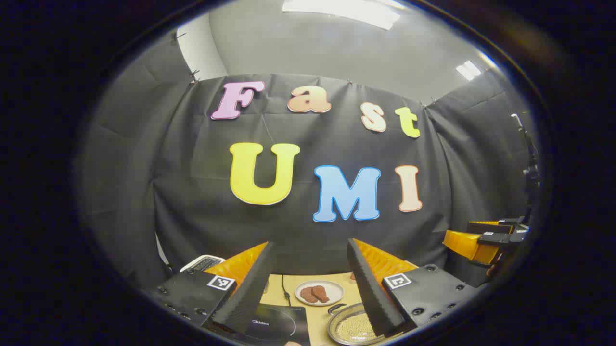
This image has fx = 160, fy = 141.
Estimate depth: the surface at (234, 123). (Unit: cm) It's roughly 70.2 cm from the lens.
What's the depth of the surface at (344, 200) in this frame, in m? It's about 0.694 m away.
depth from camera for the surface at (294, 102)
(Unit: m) The depth is 0.771 m.
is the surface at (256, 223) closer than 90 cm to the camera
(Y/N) Y.
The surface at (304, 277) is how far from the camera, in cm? It's roughly 61.4 cm from the lens.
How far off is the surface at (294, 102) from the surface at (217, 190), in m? It comes to 0.668 m.
